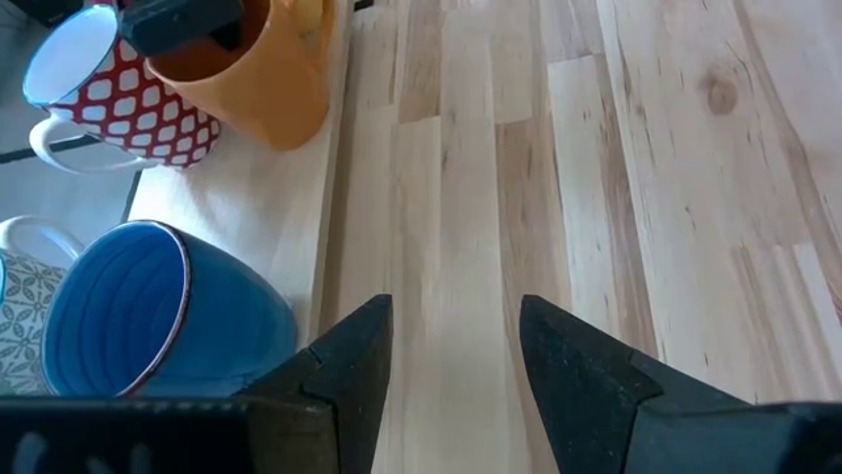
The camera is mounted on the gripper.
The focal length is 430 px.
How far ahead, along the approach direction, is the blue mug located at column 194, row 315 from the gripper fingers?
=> Projected onto the approach axis, the distance from the fingertips to the blue mug located at column 194, row 315 comes to 62 mm.
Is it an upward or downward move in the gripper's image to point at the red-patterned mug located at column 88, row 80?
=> In the camera picture, the vertical way to aim at the red-patterned mug located at column 88, row 80 is up.
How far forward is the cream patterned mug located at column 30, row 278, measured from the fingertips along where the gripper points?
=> Depth-wise, along the approach, the cream patterned mug located at column 30, row 278 lies in front of the fingers by 113 mm.
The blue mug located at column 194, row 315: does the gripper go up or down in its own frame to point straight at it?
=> In gripper coordinates, the vertical direction toward the blue mug located at column 194, row 315 is down.
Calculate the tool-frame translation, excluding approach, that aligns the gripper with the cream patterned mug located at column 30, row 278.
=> The sideways and vertical offset from the gripper's axis to the cream patterned mug located at column 30, row 278 is 226 mm left and 43 mm down.
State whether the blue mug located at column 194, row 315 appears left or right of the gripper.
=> Aligning the TCP with the blue mug located at column 194, row 315 requires a shift to the left.
